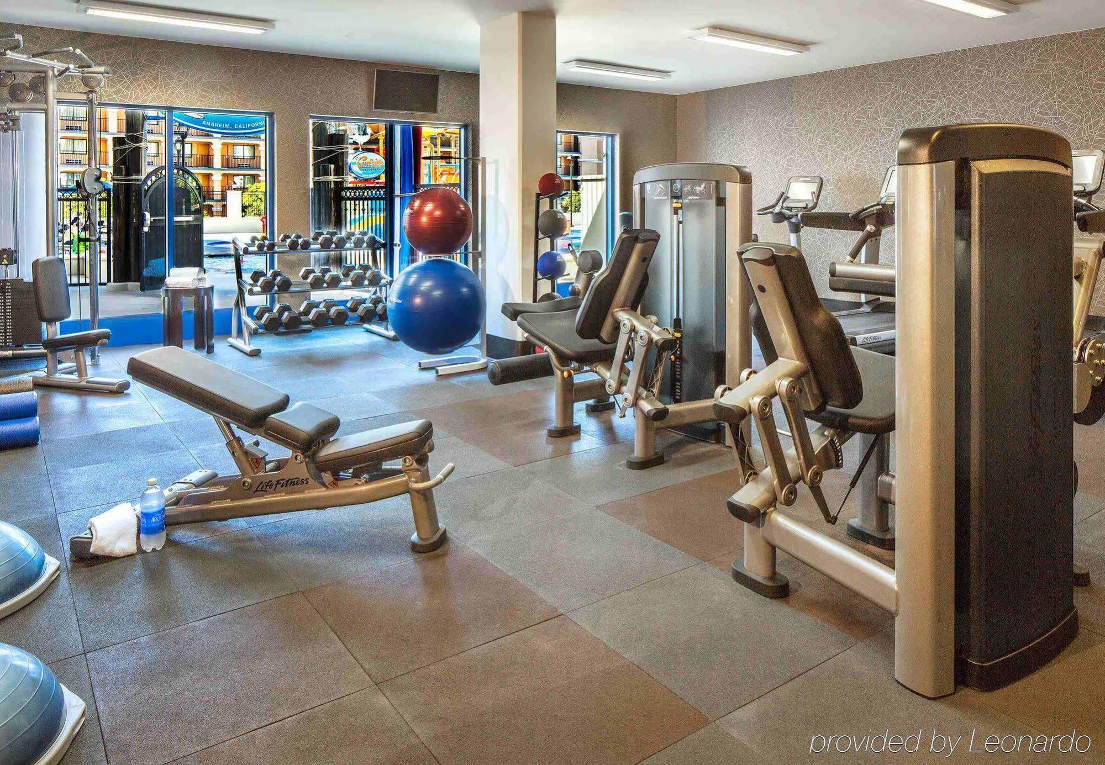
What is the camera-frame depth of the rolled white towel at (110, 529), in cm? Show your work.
Edges: (123, 502), (123, 556)
Real size across the line of sight: about 16.9 cm
Size in the image = 556 - 502 = 54 px
Focal length: about 830 px
Depth = focal length * real size / size in the image = 830 * 16.9 / 54 = 259.8 cm
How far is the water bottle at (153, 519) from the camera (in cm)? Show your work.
Edges: (153, 477), (153, 550)
Real size across the line of sight: about 23.2 cm
Size in the image = 550 - 477 = 73 px
Depth = focal length * real size / size in the image = 830 * 23.2 / 73 = 263.8 cm
